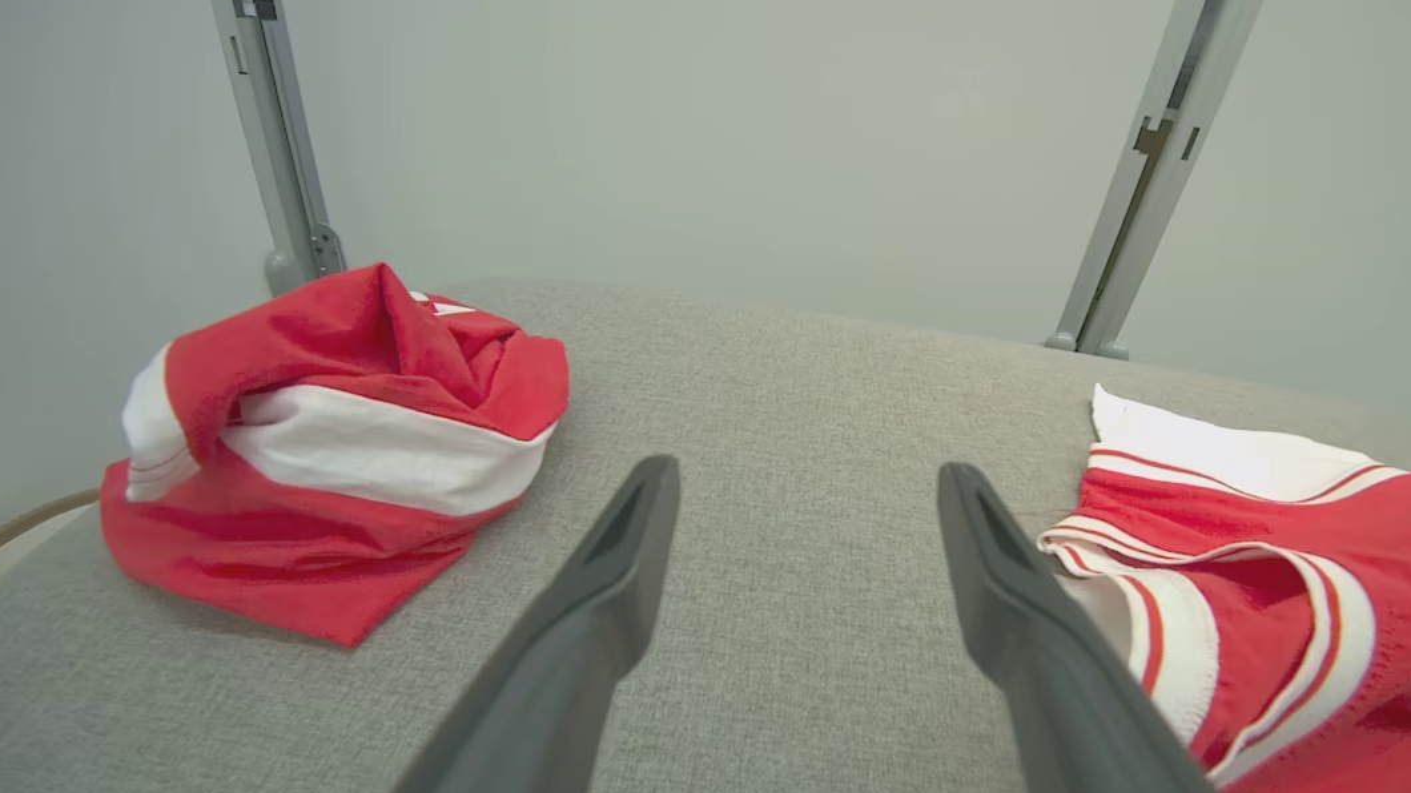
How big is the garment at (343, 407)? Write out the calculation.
True size: about 11.9 cm
Endpoints: (251, 618), (399, 282)
Size in pixels = sqrt((399 - 251)^2 + (618 - 282)^2) = 367 px
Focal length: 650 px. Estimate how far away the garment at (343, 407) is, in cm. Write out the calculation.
Distance = focal length * true size / size in pixels = 650 * 11.9 / 367 = 21.1 cm
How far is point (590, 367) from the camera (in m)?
0.356
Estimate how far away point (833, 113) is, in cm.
72.4
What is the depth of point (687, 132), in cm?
74.6
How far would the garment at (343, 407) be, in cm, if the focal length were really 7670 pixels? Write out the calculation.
Distance = focal length * true size / size in pixels = 7670 * 11.9 / 367 = 248.7 cm
